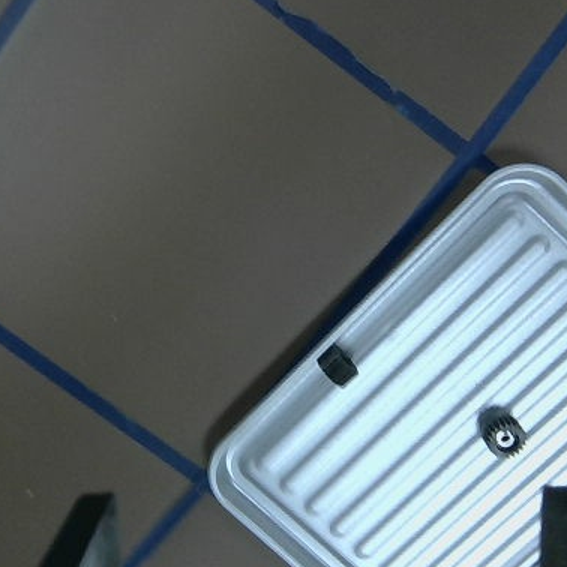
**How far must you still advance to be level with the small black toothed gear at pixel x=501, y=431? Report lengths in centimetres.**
22

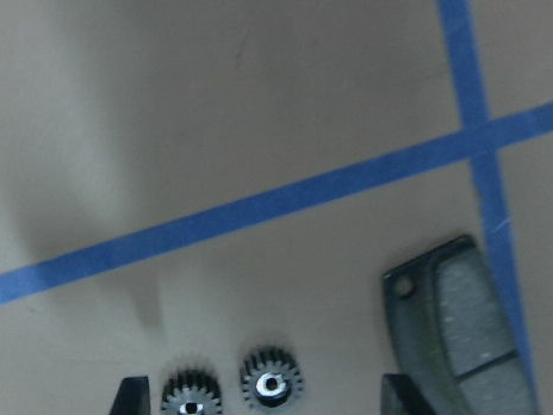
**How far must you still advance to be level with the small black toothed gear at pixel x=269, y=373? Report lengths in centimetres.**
4

